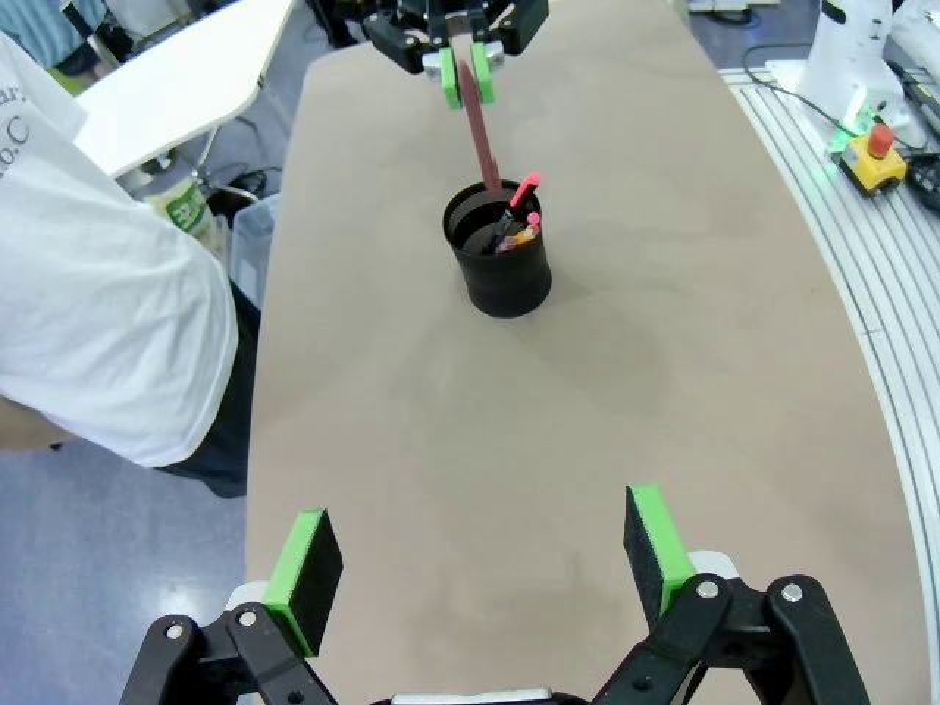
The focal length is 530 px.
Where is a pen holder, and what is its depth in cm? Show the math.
Pixel: (507, 282)
Edge pixels: (474, 185), (526, 314)
Span in the image = √((526 − 474)² + (314 − 185)²) = 139 px
Physical span ≈ 12.5 cm
Distance = focal length × physical span / span in the image = 530 × 12.5 / 139 = 47.7 cm
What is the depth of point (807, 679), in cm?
6.5
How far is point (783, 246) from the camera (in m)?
0.47
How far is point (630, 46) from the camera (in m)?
0.63
